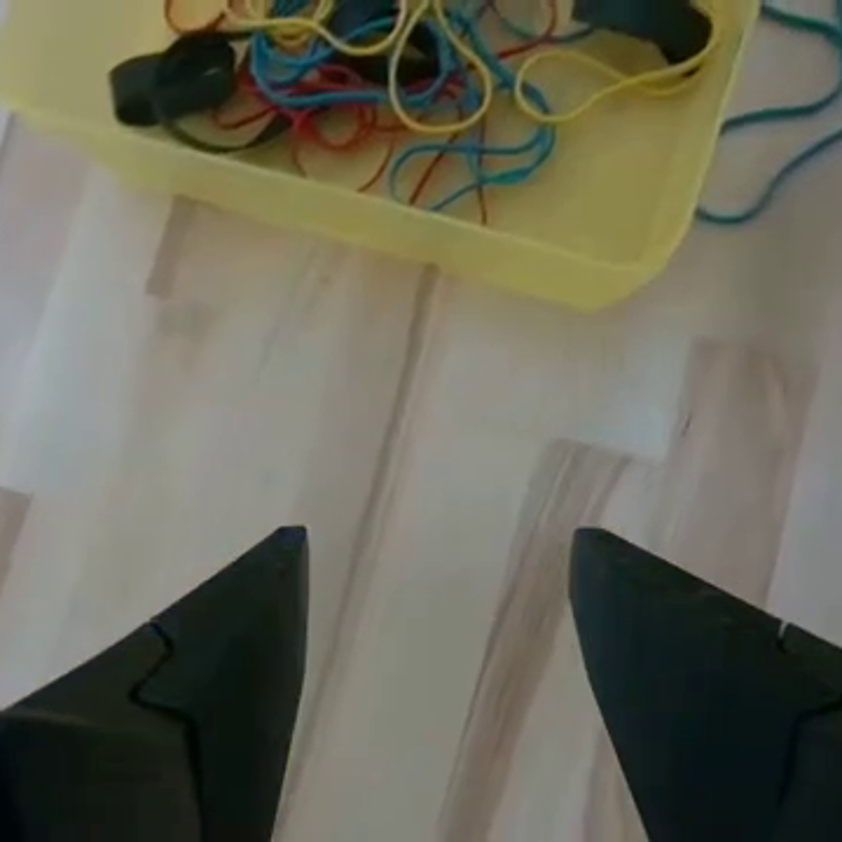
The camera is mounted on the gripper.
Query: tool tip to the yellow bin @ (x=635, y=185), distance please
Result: Close to 226 millimeters.
